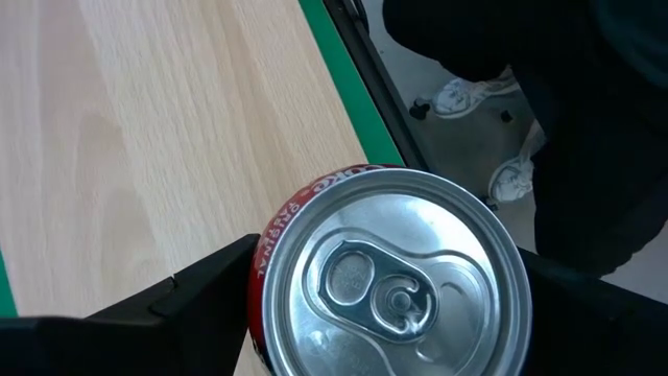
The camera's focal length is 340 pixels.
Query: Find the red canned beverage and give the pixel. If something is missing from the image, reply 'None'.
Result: (x=391, y=276)
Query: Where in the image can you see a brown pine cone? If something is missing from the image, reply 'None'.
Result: None
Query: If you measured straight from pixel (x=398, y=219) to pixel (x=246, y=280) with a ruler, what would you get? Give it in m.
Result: 0.043 metres
